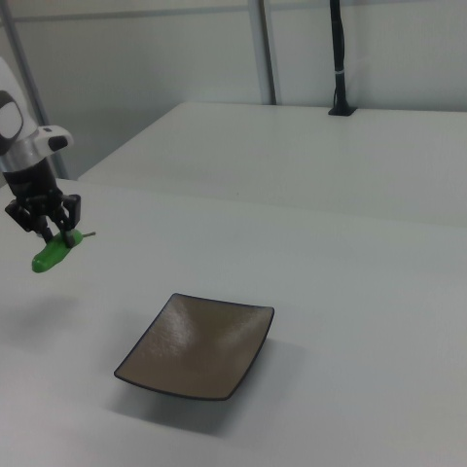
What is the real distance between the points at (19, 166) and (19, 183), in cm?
3.6
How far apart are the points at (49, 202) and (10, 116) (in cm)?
19.7
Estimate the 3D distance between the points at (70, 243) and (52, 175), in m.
0.136
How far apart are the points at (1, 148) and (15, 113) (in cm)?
6.2
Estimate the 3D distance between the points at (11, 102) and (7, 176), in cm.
15.0
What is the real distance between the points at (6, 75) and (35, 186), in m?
0.185
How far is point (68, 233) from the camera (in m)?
1.076
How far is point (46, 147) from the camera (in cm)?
98.3
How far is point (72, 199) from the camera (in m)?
1.031
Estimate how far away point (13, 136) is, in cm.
87.9
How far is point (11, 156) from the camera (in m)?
0.950
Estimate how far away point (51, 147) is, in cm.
99.0
